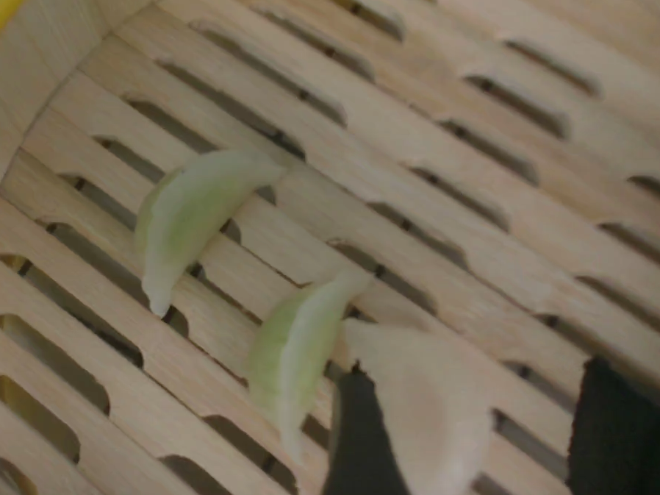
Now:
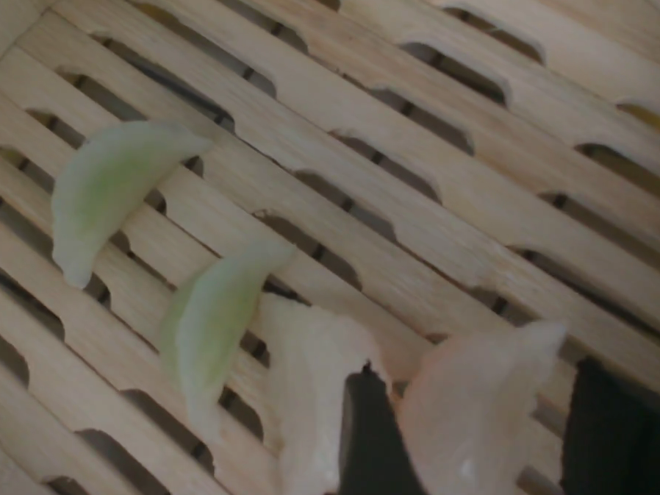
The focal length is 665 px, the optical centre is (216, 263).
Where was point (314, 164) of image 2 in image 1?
[387, 194]
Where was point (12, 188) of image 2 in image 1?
[83, 217]
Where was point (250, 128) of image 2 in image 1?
[322, 157]
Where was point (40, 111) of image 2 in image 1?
[107, 138]
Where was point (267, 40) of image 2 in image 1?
[335, 70]
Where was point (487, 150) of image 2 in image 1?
[551, 182]
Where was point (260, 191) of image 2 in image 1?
[334, 220]
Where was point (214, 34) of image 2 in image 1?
[278, 63]
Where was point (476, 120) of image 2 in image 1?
[538, 152]
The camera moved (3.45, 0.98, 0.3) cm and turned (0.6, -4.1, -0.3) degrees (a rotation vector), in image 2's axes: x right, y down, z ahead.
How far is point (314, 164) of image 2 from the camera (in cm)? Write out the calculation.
In image 1: (387, 194)
Lens distortion: small
Corrected for the turn = (387, 194) rotated by (-0.6, 4.1, 0.3) degrees = (439, 201)
Shift in x = 439 - 314 = 125 px
Pixels from centre = 439 - 216 = 223 px
Depth = (focal length * move right - pixels from centre * move ahead) / shift = (665 * 3.45 - 223 * 0.3) / 125 = (2294.25 - 66.9) / 125 = 2227.35 / 125 = 17.8 cm
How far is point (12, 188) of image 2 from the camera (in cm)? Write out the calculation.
In image 1: (83, 217)
Lens distortion: small
Corrected for the turn = (83, 217) rotated by (-0.6, 4.1, 0.3) degrees = (132, 224)
Shift in x = 132 - 12 = 120 px
Pixels from centre = 132 - 216 = -84 px
Depth = (focal length * move right - pixels from centre * move ahead) / shift = (665 * 3.45 - (-84) * 0.3) / 120 = (2294.25 - (-25.2)) / 120 = 2319.45 / 120 = 19.3 cm
